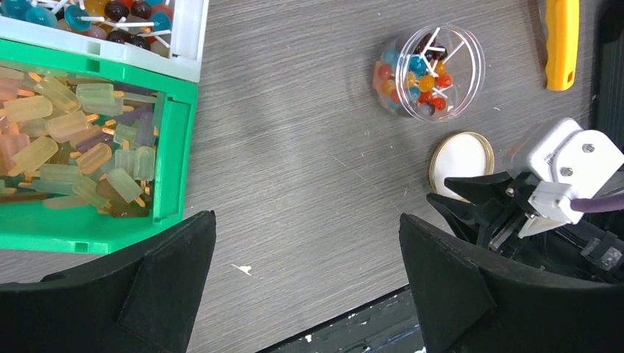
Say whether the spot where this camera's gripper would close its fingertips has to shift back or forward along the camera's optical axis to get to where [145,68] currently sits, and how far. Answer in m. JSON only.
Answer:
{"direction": "forward", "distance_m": 0.050}

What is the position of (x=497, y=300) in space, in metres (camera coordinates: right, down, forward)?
(0.042, 0.028, 0.071)

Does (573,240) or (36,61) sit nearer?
(36,61)

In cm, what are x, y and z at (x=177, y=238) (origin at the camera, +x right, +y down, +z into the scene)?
(-4.5, 2.0, 10.7)

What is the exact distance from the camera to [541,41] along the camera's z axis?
1.210 ft

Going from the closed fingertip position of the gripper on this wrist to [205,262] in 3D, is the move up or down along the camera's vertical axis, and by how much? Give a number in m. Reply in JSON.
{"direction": "down", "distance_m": 0.018}

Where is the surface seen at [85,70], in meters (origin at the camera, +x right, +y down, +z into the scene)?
(-0.130, -0.063, 0.181)

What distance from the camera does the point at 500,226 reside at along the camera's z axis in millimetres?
236

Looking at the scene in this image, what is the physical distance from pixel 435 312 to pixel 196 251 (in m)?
0.090

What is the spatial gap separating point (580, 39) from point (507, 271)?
0.460m

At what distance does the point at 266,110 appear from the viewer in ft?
0.960

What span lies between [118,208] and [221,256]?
0.103m

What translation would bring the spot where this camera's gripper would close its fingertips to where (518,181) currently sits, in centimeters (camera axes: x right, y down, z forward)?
(12.8, -1.6, 4.3)

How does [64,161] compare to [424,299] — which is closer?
[424,299]

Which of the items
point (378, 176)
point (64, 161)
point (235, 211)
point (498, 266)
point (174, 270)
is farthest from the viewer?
point (378, 176)

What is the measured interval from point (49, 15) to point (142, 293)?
22.1 centimetres

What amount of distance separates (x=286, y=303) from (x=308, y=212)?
0.343ft

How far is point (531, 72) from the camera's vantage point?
1.229 ft

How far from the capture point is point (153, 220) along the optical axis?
0.241 m

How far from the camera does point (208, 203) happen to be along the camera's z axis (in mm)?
296

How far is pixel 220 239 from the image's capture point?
306mm

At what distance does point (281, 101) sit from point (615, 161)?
0.241 m

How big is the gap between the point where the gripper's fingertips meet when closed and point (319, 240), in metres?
0.196

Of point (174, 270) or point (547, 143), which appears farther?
point (547, 143)

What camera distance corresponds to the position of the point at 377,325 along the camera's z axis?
1.266ft

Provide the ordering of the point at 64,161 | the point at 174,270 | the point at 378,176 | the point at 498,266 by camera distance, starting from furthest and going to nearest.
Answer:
1. the point at 378,176
2. the point at 64,161
3. the point at 174,270
4. the point at 498,266

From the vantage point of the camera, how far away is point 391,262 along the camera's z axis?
37.4cm
